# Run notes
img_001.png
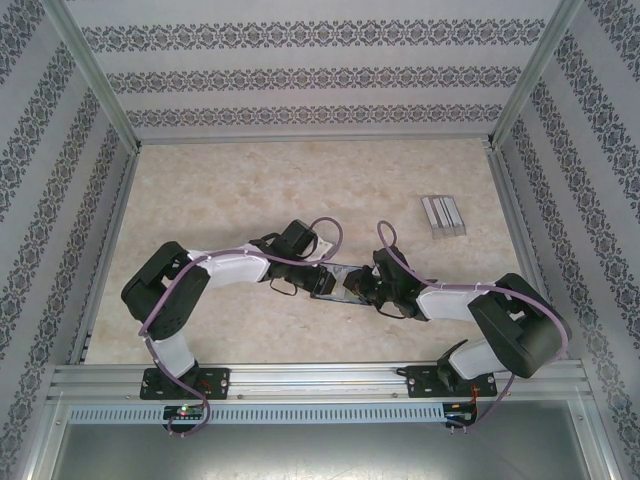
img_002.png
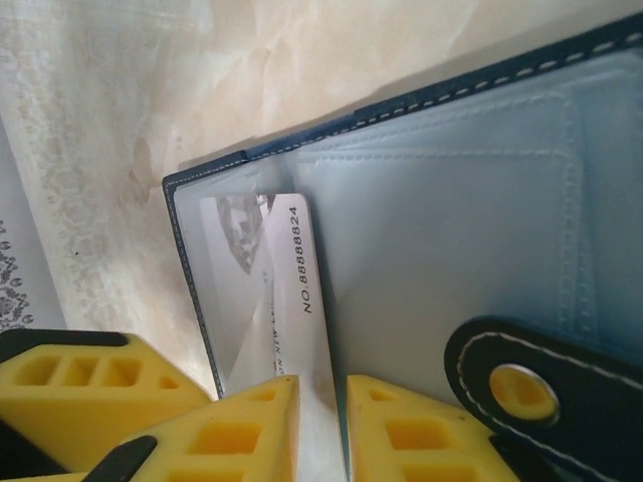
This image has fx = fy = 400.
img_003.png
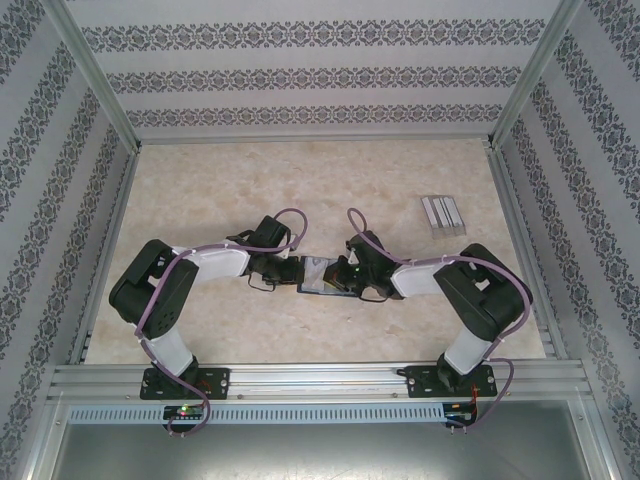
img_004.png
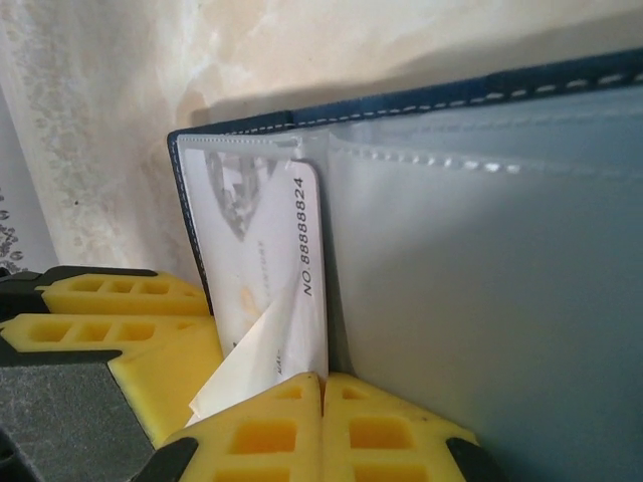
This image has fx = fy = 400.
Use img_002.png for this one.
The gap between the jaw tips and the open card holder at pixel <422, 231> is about 4.6 centimetres.
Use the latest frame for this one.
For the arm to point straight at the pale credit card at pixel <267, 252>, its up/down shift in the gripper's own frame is 2.9 centimetres up.
